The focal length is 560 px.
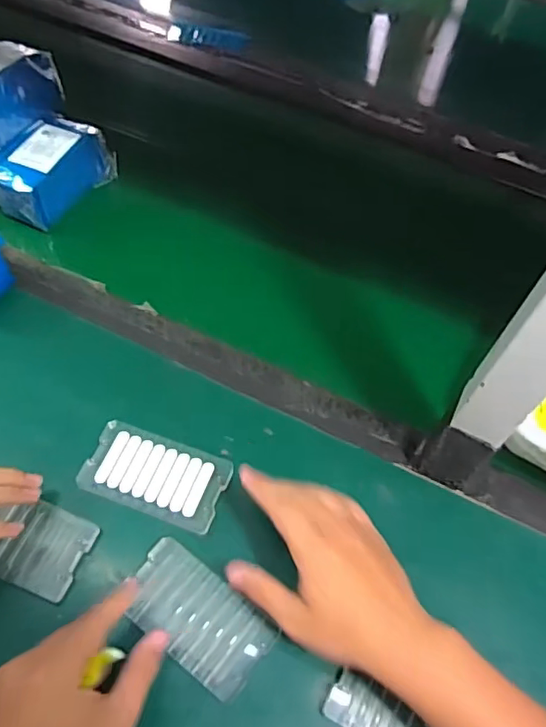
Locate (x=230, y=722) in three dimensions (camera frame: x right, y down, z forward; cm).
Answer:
(-3.1, 26.5, 39.7)

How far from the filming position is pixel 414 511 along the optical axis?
1.607 ft

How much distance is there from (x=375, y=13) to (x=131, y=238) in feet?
2.57

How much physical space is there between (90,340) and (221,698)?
0.35 meters

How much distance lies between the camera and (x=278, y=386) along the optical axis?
560 mm

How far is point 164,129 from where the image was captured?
1219mm

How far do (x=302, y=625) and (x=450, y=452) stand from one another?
0.19m

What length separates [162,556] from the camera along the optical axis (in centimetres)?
45.3

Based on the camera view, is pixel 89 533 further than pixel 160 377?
No

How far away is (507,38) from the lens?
1.54 metres

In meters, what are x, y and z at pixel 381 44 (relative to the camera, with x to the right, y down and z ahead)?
(0.213, -0.625, 1.156)

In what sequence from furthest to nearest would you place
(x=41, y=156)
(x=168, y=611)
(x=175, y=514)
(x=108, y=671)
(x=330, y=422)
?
(x=41, y=156) > (x=330, y=422) > (x=175, y=514) > (x=168, y=611) > (x=108, y=671)

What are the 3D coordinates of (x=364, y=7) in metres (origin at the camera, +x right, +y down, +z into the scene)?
(0.180, -0.700, 1.166)

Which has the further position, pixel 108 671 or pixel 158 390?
pixel 158 390

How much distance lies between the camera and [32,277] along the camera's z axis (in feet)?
2.01

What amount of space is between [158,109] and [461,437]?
1.05m

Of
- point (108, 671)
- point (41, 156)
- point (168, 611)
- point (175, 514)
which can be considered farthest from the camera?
point (41, 156)

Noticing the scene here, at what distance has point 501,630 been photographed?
0.45 m

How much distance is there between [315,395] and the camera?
55.3 centimetres

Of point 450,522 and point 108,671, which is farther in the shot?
point 450,522

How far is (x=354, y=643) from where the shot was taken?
0.37 m

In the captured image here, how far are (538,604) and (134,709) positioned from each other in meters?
0.33

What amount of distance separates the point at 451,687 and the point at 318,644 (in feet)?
0.29
